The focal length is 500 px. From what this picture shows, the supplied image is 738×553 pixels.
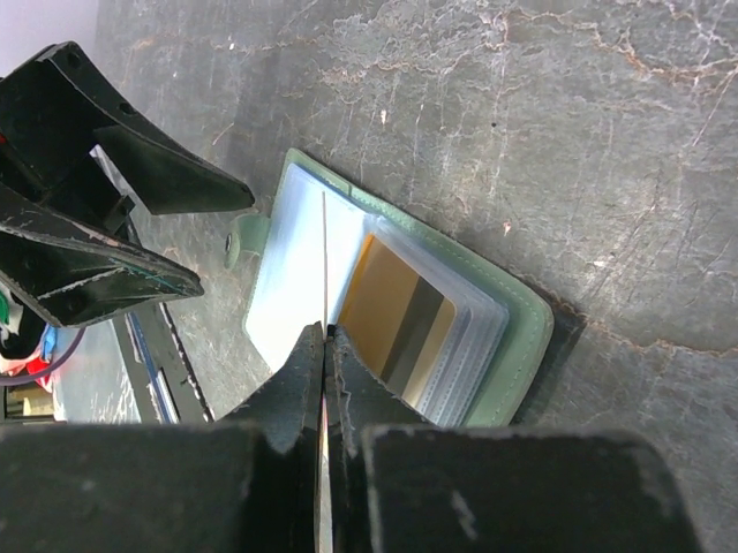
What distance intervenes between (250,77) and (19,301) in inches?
32.41

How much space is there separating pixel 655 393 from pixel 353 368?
0.236 feet

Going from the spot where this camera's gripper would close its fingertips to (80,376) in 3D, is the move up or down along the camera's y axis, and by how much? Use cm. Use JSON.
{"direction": "down", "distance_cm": 12.6}

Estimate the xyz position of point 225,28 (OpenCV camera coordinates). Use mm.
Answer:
(-91, -158, 309)

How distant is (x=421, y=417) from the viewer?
81 mm

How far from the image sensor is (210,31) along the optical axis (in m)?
0.329

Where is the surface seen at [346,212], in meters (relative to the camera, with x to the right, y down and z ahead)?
(-0.009, -0.025, 0.197)

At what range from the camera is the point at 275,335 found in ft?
0.777

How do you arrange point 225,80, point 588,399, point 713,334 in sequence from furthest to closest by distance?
point 225,80 > point 588,399 > point 713,334

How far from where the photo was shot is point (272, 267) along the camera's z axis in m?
0.239

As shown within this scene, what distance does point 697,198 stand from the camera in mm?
115

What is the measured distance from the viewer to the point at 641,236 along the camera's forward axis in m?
0.124

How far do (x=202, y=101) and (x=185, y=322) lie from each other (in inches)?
6.26

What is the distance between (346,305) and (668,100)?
0.116 meters

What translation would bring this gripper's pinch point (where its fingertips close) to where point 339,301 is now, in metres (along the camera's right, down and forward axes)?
(0.002, -0.008, 0.043)

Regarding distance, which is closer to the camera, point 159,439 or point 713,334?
point 159,439

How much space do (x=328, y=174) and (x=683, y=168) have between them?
0.134 metres

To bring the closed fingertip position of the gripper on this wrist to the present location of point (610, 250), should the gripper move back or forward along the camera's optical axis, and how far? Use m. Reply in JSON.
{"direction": "back", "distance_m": 0.020}

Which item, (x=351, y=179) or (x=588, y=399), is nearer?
(x=588, y=399)

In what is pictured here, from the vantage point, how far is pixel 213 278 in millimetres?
322

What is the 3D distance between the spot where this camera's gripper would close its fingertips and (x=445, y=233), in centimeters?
5.4

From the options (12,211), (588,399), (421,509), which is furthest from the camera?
(12,211)

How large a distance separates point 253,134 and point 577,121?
193 mm

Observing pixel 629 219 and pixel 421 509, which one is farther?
pixel 629 219

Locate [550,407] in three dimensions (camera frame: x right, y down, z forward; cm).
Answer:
(5.0, 3.6, 14.1)

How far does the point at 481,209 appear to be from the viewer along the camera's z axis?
15.9 centimetres

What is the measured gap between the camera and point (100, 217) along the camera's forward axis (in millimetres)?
270
